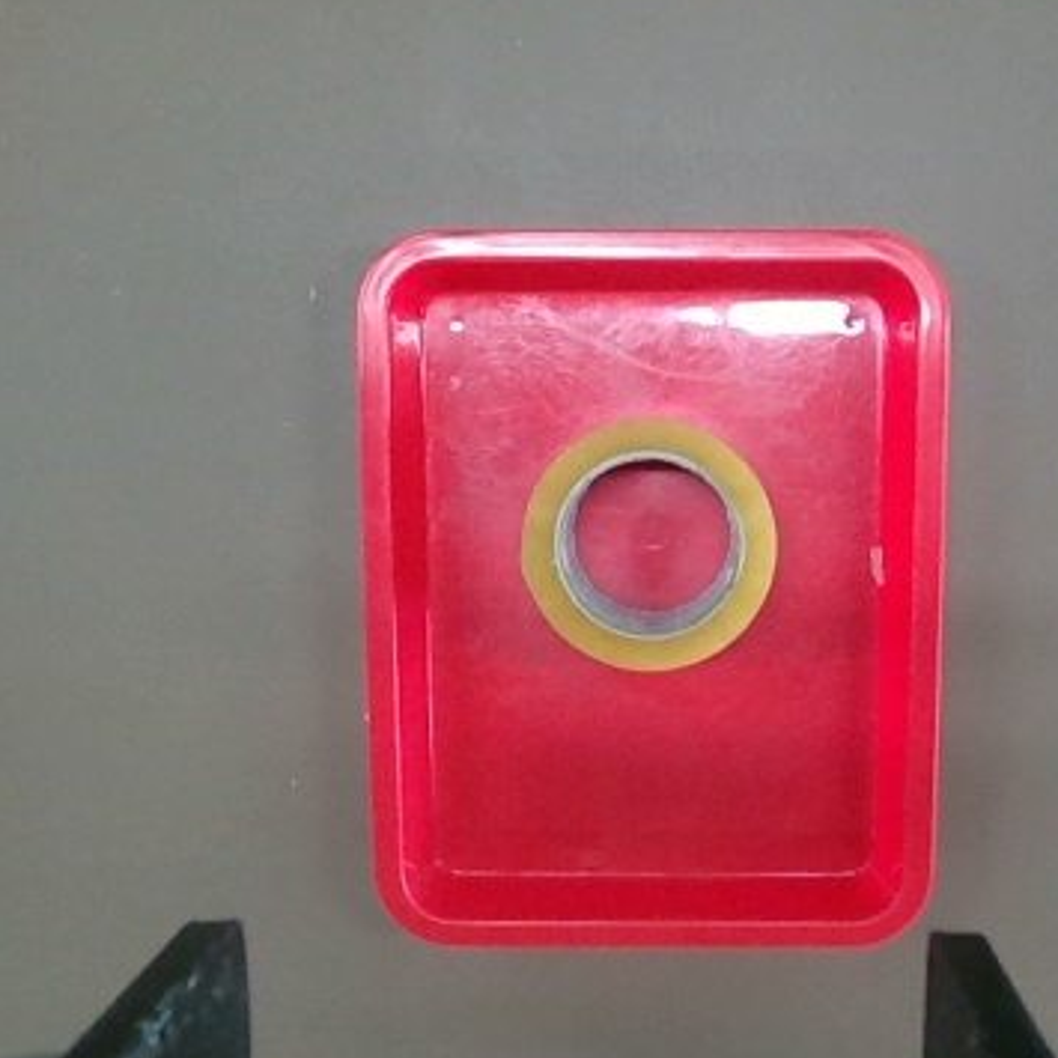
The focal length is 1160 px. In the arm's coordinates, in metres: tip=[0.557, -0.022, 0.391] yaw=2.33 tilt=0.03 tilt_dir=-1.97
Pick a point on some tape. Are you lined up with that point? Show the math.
Tape: pixel (642, 639)
Where the gripper would land: (653, 592)
Gap right in the image ≈ -0.005 m
Gap up in the image ≈ -0.014 m
Image right, in the arm's axes = (cos(yaw), sin(yaw)) = (cos(2.33), sin(2.33)) = (-0.688, 0.725)
Image up, in the arm's axes = (-sin(yaw), cos(yaw)) = (-0.725, -0.688)
Move = gap right * image right + gap up * image up = -0.005 * (-0.688, 0.725) + (-0.014) * (-0.725, -0.688) = (0.014, 0.006) m
Target = tip + move = (0.557, -0.022) + (0.014, 0.006) = (0.571, -0.016) m
Distance to move = sqrt(0.014^2 + 0.006^2) = 0.015 m
Lined up (within 0.02 m)? 0.015 < 0.02, so yes
